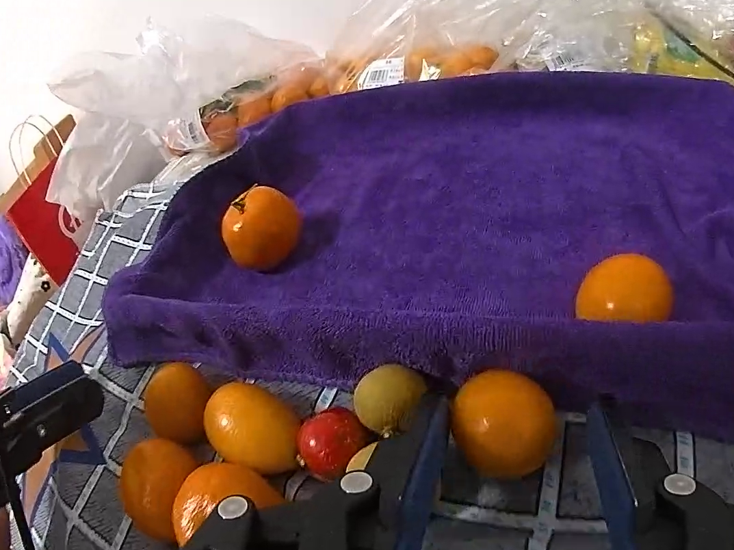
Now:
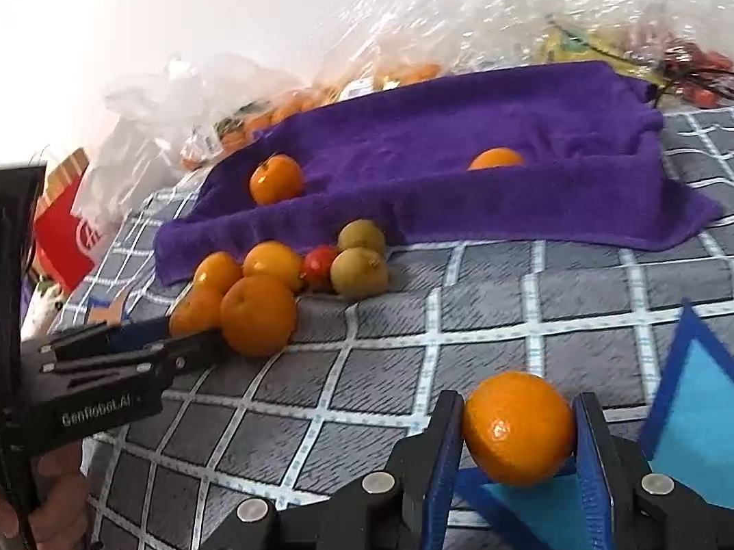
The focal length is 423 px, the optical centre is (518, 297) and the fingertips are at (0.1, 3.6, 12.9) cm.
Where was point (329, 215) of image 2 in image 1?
[341, 348]
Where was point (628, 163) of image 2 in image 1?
out of view
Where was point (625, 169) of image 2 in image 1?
out of view
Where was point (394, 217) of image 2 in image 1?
[452, 368]
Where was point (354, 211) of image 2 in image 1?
[382, 353]
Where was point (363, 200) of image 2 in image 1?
[400, 340]
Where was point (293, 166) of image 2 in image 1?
[284, 206]
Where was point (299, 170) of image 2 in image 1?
[295, 205]
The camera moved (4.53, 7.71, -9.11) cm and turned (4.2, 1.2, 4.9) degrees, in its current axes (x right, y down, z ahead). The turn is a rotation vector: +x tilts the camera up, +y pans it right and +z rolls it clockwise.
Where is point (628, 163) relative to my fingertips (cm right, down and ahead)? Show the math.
Same point in image 1: out of view, so can't triangulate
Depth by eye ≈ 19.2 cm
Right of the camera ≈ 5.4 cm
Down from the camera ≈ -6.5 cm
Offset = (right, down, depth) - fingertips = (5.4, -6.5, 19.2) - (0.1, 3.6, 12.9) = (5.3, -10.1, 6.3) cm
If I closed now, would that point be between the fingertips? no
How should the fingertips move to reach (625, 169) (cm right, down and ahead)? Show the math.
Same point in image 1: out of view, so can't triangulate
Depth by eye ≈ 19.2 cm
Right of the camera ≈ 5.2 cm
Down from the camera ≈ -6.1 cm
Offset = (right, down, depth) - fingertips = (5.2, -6.1, 19.2) - (0.1, 3.6, 12.9) = (5.1, -9.7, 6.3) cm
If I closed now, would that point be between the fingertips? no
